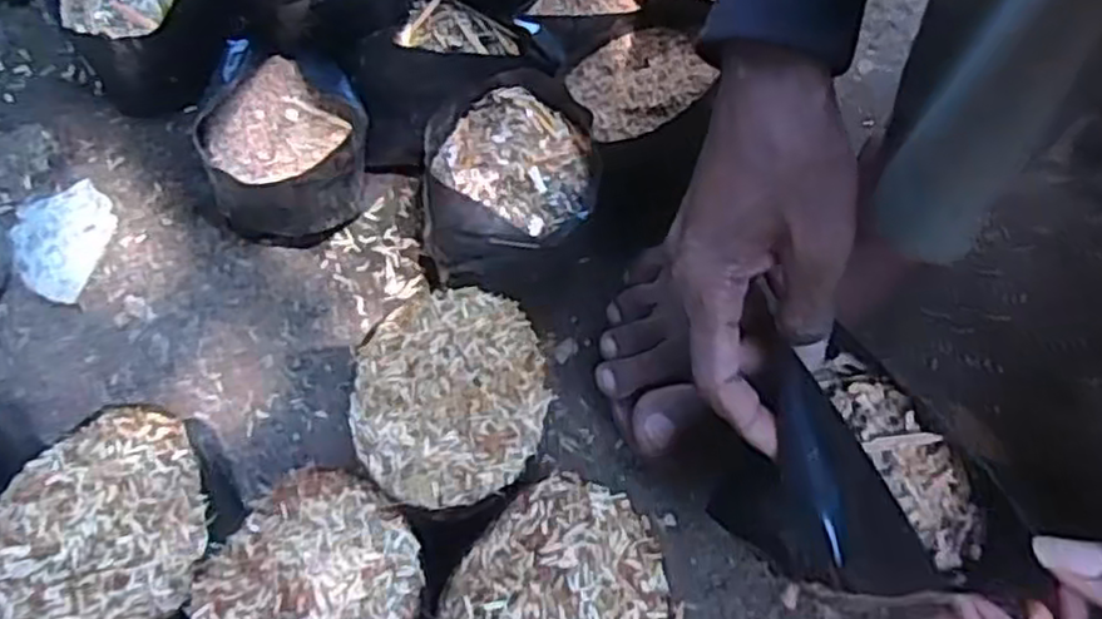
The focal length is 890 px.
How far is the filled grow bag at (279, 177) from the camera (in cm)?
51.1
